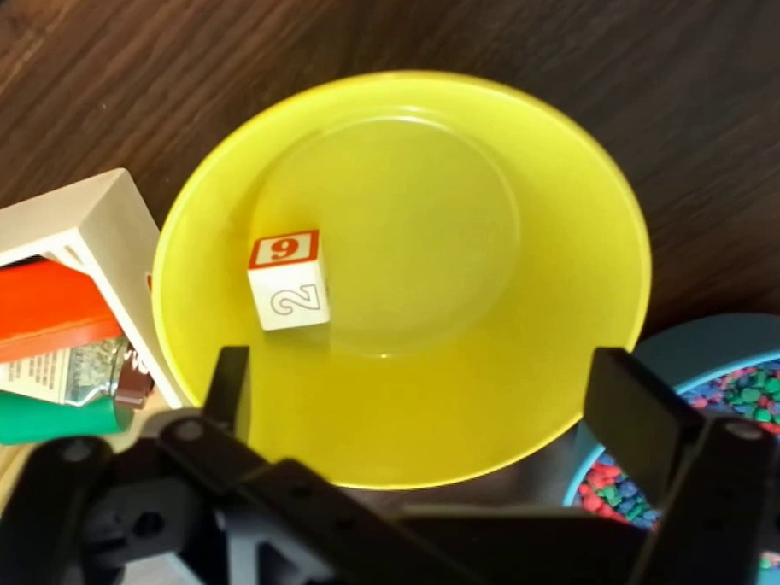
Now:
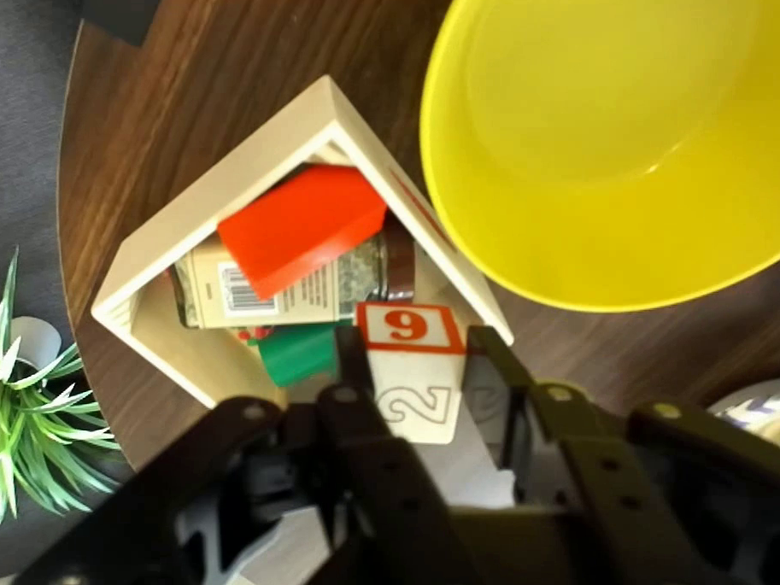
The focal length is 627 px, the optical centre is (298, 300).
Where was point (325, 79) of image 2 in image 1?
[117, 173]
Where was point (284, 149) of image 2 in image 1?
[28, 234]
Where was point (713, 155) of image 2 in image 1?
[458, 362]
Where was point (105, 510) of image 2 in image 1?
on the gripper
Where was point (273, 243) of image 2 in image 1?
out of view
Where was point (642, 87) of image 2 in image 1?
[413, 281]
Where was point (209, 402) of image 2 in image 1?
out of view
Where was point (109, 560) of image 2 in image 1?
on the gripper
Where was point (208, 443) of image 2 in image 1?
on the gripper
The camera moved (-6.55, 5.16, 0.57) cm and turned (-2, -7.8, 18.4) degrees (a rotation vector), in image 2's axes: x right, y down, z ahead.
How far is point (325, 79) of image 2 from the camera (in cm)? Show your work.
Match in image 1: (117, 173)
Lens distortion: small
Corrected for the turn = (117, 173) rotated by (2, 7.8, -18.4) degrees = (171, 204)
Parallax in x = 171 − 325 = -154 px
Pixels from centre = 171 − 298 = -127 px
Depth = (focal length × move right − pixels from centre × move ahead) / parallax = (627 × (-6.55) − (-127) × 0.57) / (-154) = (-4106.85 − (-72.39)) / (-154) = -4034.46 / (-154) = 26.2 cm
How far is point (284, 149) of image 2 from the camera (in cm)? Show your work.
Match in image 1: (28, 234)
Lens distortion: small
Corrected for the turn = (28, 234) rotated by (2, 7.8, -18.4) degrees = (113, 287)
Parallax in x = 113 − 284 = -171 px
Pixels from centre = 113 − 298 = -185 px
Depth = (focal length × move right − pixels from centre × move ahead) / parallax = (627 × (-6.55) − (-185) × 0.57) / (-171) = (-4106.85 − (-105.45)) / (-171) = -4001.4 / (-171) = 23.4 cm
